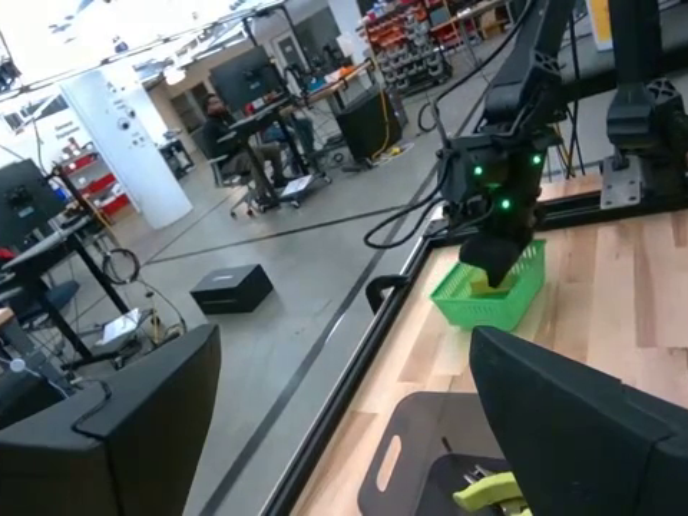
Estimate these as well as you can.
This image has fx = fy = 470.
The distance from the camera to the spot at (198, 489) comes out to 1790 mm.
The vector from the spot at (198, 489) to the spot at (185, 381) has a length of 2009 mm.
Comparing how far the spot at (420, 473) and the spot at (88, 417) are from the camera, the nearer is the spot at (88, 417).
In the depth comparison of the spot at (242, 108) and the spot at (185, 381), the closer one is the spot at (185, 381).
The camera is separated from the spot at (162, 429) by 73 mm.
